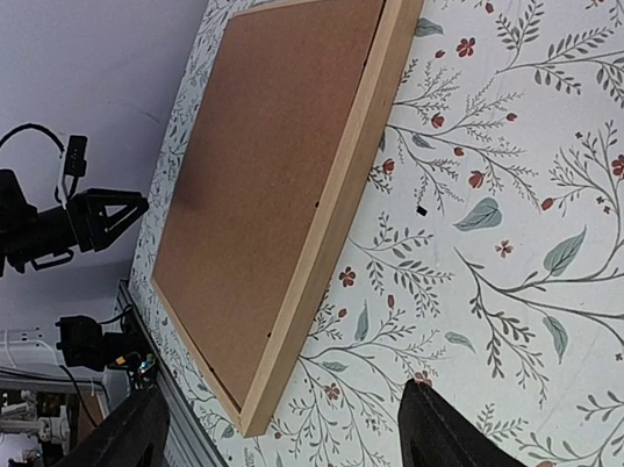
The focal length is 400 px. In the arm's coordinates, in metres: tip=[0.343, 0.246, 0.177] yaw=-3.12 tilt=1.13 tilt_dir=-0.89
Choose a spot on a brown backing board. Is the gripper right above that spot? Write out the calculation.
Brown backing board: pixel (287, 131)
Where the gripper would land: (514, 353)
Error right in the picture ≈ -0.165 m
Error up in the picture ≈ 0.213 m
Picture right, in the arm's axes = (cos(yaw), sin(yaw)) = (cos(-3.12), sin(-3.12)) = (-1.000, -0.022)
Picture up, in the arm's axes = (-sin(yaw), cos(yaw)) = (0.022, -1.000)
Move = error right × picture right + error up × picture up = -0.165 × (-1.000, -0.022) + 0.213 × (0.022, -1.000) = (0.170, -0.209) m
Target = tip + move = (0.343, 0.246) + (0.170, -0.209) = (0.513, 0.037) m
Distance to move = √(0.170² + (-0.209)²) = 0.269 m
Lined up (within 0.02 m)? 0.269 ≥ 0.02, so no
